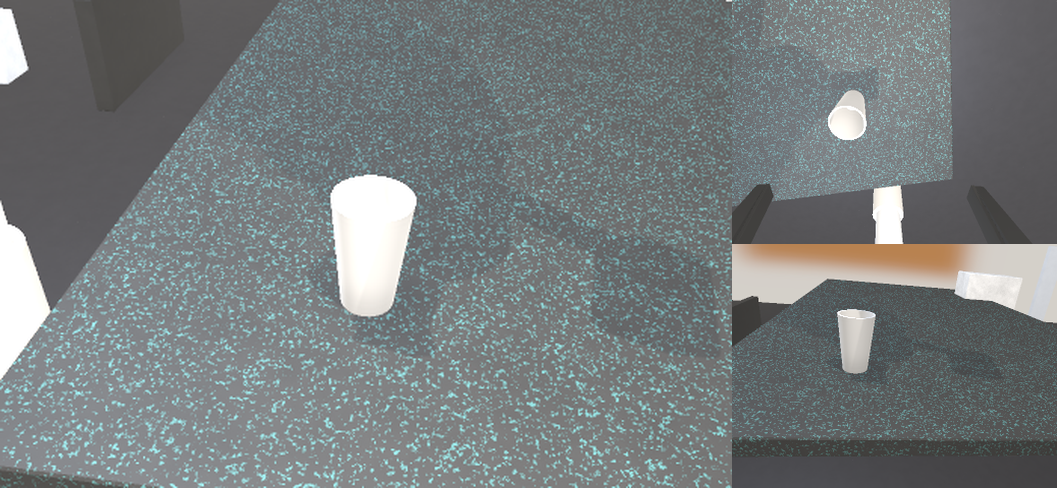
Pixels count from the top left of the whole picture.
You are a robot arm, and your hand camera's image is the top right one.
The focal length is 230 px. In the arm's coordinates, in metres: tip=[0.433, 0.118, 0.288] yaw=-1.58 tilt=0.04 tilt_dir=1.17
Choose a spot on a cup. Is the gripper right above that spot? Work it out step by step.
Cup: pixel (849, 117)
Where the gripper would land: (879, 45)
Error right in the picture ≈ -0.058 m
Error up in the picture ≈ -0.133 m
Picture right, in the arm's axes = (cos(yaw), sin(yaw)) = (cos(-1.58), sin(-1.58)) = (-0.009, -1.000)
Picture up, in the arm's axes = (-sin(yaw), cos(yaw)) = (1.000, -0.009)
Move = error right × picture right + error up × picture up = -0.058 × (-0.009, -1.000) + (-0.133) × (1.000, -0.009) = (-0.132, 0.059) m
New position = tip + move = (0.433, 0.118) + (-0.132, 0.059) = (0.301, 0.177) m
Length of the move = √((-0.132)² + 0.059²) = 0.145 m
Lined up (within 0.02 m)? 0.145 ≥ 0.02, so no
